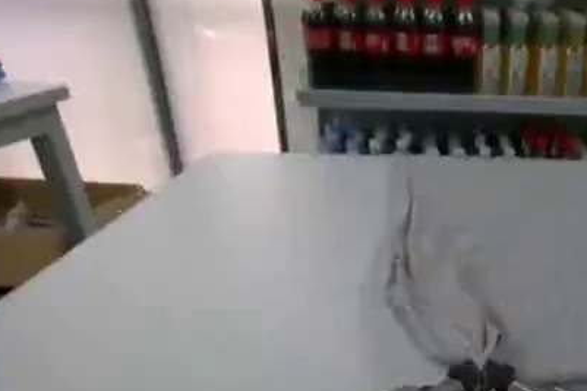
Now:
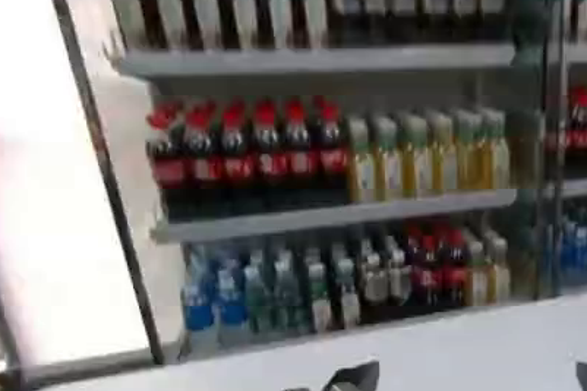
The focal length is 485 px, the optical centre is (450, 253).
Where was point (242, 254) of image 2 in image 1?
[369, 128]
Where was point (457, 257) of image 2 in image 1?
hidden
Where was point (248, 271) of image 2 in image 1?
[371, 144]
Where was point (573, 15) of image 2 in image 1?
out of view
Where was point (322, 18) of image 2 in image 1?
out of view
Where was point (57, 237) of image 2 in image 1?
[222, 100]
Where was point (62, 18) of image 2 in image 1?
out of view
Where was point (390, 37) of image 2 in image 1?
out of view
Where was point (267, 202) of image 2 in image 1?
[397, 80]
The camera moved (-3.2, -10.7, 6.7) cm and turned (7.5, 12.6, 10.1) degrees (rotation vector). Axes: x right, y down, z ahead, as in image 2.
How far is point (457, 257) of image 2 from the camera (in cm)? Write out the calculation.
In image 1: hidden, so can't triangulate
Depth by eye ≈ 131.6 cm
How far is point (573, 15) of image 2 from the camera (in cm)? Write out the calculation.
In image 1: out of view, so can't triangulate
Depth by eye ≈ 127.7 cm
